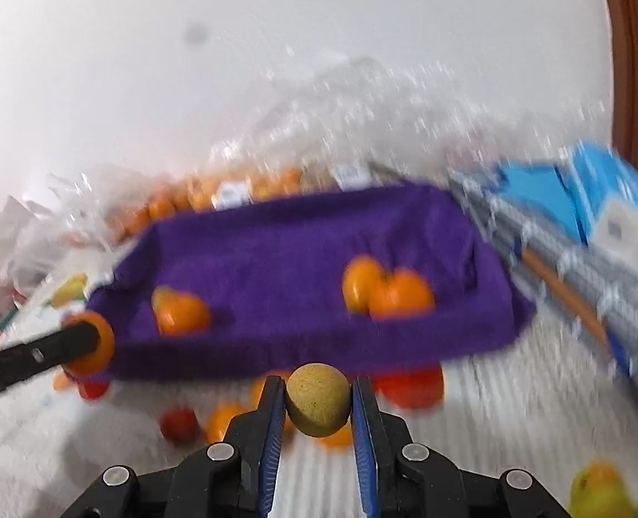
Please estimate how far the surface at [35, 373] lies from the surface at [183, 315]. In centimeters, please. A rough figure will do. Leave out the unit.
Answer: 12
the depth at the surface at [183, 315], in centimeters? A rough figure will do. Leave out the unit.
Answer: 23
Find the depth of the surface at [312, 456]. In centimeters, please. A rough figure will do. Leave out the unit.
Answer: 16
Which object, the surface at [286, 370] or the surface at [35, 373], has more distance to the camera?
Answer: surface at [286, 370]
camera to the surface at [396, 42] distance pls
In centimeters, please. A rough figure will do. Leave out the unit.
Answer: 42
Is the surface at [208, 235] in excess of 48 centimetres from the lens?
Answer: No.
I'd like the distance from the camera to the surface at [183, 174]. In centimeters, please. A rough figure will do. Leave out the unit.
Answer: 54
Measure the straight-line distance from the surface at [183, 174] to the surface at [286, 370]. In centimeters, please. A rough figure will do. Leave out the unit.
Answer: 45
